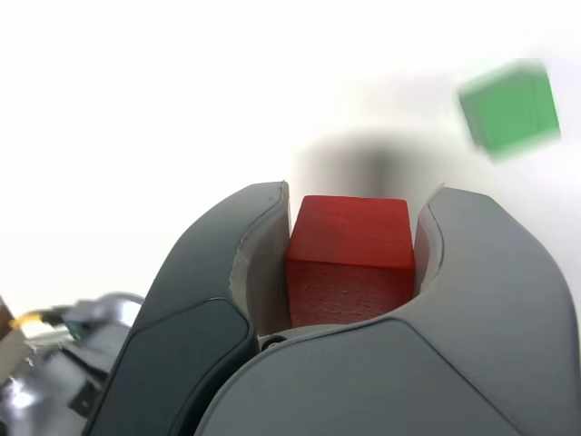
Depth reading at point (x=69, y=224)? -> Approx. 355 mm
Depth reading at point (x=438, y=119)? -> Approx. 260 mm
Depth reading at the green cube at (x=511, y=107)? -> Approx. 216 mm
Depth reading at point (x=36, y=283)? -> Approx. 400 mm
